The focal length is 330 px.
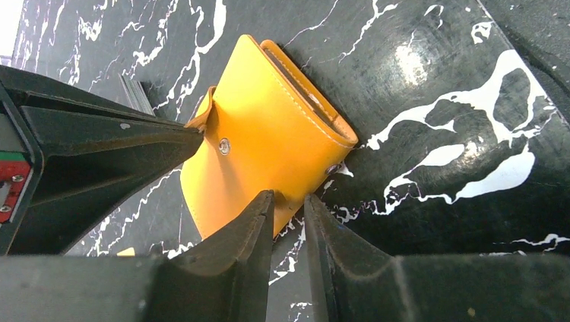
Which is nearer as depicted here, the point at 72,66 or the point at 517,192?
the point at 517,192

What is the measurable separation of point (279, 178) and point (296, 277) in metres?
0.06

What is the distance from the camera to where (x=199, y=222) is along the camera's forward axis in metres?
0.19

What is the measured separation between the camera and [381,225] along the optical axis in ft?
0.44

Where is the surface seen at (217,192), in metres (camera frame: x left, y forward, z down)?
(0.036, 0.178, 0.017)

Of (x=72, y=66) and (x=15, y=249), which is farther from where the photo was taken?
(x=72, y=66)

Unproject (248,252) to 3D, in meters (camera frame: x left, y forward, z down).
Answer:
(0.009, 0.081, 0.023)

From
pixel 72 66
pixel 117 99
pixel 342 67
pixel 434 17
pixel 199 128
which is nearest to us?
pixel 434 17

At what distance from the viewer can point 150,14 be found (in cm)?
25.3

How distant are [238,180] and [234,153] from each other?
0.044 feet

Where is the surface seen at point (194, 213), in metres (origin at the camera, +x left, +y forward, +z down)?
(0.053, 0.192, 0.031)

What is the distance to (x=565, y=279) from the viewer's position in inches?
1.23

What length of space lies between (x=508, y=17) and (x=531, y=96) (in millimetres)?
36

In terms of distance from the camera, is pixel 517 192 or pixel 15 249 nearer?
pixel 517 192

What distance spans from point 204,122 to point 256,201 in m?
0.07

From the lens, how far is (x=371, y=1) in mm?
131

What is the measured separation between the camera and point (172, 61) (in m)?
0.24

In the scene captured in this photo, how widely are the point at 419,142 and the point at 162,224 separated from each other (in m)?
0.21

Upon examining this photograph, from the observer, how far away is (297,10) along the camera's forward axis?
15.6 cm

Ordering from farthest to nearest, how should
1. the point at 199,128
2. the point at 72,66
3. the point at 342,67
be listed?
the point at 72,66 → the point at 199,128 → the point at 342,67

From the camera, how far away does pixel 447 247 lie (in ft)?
0.38

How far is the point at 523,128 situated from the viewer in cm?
9.9

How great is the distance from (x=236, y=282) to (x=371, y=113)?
94 millimetres
